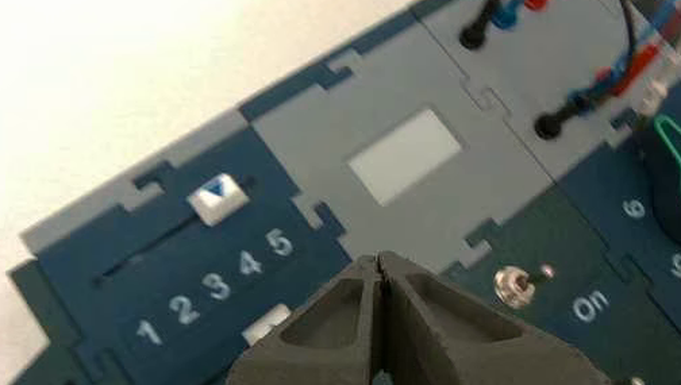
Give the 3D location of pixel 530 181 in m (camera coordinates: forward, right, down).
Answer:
(0.264, 0.086, -0.005)

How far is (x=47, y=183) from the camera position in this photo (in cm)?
31.5

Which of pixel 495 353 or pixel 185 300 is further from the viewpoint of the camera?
pixel 185 300

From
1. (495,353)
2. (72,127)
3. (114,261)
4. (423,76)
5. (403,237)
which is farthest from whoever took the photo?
(72,127)

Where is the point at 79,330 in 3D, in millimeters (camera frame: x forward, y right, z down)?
(215, -96, 51)

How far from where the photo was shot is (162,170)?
0.780 ft

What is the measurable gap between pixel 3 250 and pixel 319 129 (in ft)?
0.593

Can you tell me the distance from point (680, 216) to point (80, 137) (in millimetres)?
306

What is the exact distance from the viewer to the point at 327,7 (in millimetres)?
378

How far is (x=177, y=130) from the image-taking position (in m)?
0.336

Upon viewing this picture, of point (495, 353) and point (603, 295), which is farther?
point (603, 295)

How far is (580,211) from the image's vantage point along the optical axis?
0.867 ft

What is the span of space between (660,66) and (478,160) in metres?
0.117

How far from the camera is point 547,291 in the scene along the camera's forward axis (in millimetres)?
250

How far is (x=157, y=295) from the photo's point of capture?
22.3 cm

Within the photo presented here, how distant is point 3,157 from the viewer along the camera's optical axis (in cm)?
31.5

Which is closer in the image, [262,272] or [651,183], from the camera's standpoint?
[262,272]

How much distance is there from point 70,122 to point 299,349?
0.288 meters

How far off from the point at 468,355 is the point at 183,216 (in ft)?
0.559

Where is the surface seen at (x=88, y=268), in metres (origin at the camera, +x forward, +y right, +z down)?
(0.222, -0.095, 0.029)

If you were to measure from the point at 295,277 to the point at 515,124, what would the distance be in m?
0.125

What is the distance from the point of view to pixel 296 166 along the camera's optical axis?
0.248m

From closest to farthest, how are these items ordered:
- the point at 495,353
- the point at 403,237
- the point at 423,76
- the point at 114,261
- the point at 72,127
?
the point at 495,353 → the point at 114,261 → the point at 403,237 → the point at 423,76 → the point at 72,127
